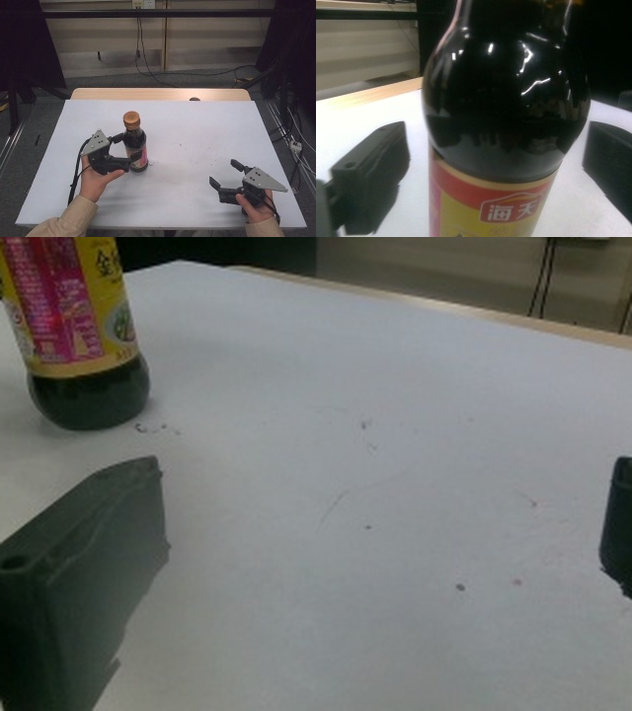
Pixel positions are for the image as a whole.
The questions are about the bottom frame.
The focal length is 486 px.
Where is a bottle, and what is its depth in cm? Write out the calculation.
Pixel: (74, 311)
Endpoints: (7, 311), (123, 282)
Size in the image = √((123 - 7)² + (311 - 282)²) = 120 px
Actual size ≈ 5.9 cm
Depth = focal length · actual size / size in the image = 486 · 5.9 / 120 = 23.9 cm
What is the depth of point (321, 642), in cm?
16.0
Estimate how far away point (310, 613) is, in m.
0.170
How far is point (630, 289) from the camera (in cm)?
131.4
